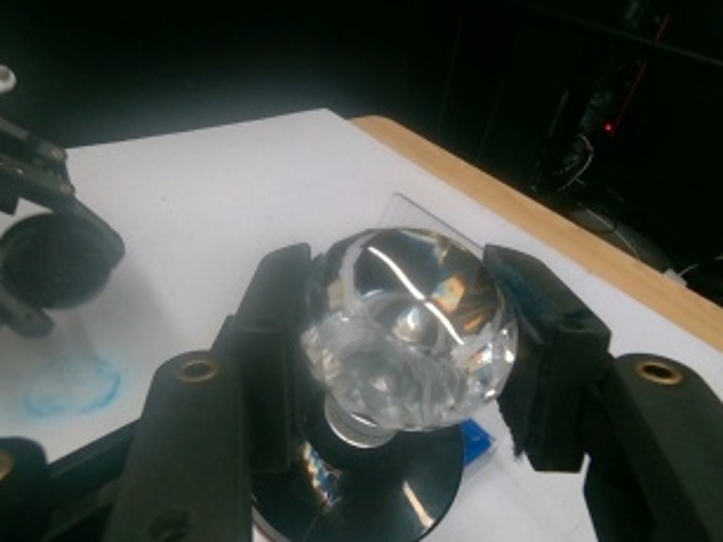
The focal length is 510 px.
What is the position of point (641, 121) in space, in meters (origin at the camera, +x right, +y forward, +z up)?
(0.995, 1.824, 0.532)

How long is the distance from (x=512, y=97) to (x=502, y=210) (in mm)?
1095

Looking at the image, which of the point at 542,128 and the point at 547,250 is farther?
the point at 542,128

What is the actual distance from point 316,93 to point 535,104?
2.228 feet

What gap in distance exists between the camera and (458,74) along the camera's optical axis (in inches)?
58.11

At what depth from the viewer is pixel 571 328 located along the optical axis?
76 mm

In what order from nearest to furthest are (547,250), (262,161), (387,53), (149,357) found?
(149,357), (547,250), (262,161), (387,53)

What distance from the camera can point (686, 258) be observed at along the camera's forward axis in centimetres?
171.2

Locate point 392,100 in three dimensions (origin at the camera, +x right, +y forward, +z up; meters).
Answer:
(0.089, 1.510, 0.503)

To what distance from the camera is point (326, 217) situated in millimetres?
459

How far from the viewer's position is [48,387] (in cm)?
28.0

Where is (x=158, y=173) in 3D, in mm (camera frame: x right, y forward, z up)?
(-192, 481, 93)

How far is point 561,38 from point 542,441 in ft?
5.137

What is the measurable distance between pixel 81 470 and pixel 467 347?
0.187 feet

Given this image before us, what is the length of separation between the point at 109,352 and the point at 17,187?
105 millimetres

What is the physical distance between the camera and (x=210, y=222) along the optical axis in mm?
430

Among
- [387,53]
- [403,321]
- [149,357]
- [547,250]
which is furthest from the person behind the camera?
[387,53]

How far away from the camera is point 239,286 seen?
0.369 m

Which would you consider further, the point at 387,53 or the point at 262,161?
the point at 387,53

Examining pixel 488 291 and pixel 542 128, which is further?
pixel 542 128

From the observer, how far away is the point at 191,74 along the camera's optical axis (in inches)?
37.46

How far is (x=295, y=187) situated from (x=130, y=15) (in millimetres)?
558

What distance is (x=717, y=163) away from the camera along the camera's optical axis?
62.14 inches
